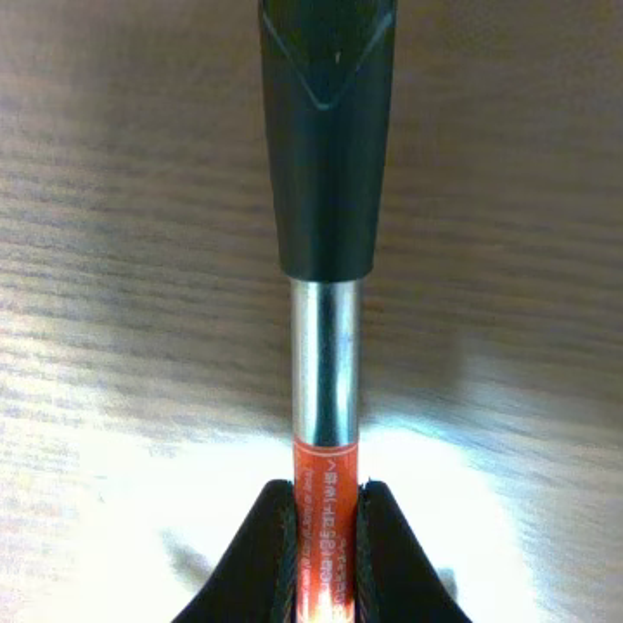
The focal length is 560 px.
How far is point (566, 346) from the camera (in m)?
0.11
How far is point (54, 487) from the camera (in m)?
0.12
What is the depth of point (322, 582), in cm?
9.1
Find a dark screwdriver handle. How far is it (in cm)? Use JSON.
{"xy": [326, 37], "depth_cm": 6.8}
